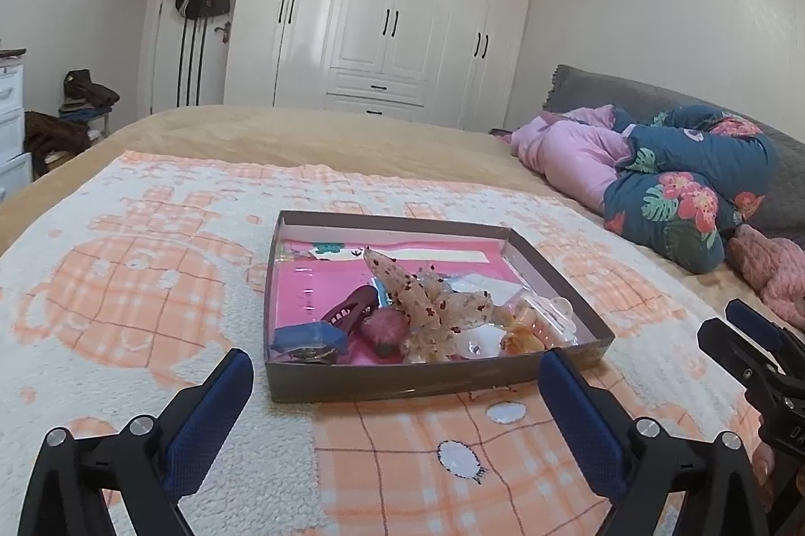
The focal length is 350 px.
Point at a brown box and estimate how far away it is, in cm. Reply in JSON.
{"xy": [294, 383], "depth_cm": 20.1}
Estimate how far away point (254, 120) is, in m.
1.118
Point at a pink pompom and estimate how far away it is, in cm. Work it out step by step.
Location: (385, 327)
Edges: (373, 312), (399, 344)
Size in the image = √((399 − 373)² + (344 − 312)²) = 41 px
Physical size ≈ 3.1 cm
Distance from the camera = focal length × physical size ÷ size in the image = 350 × 3.1 ÷ 41 = 26.5 cm
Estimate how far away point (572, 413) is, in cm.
8.1
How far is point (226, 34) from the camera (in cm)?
231.5
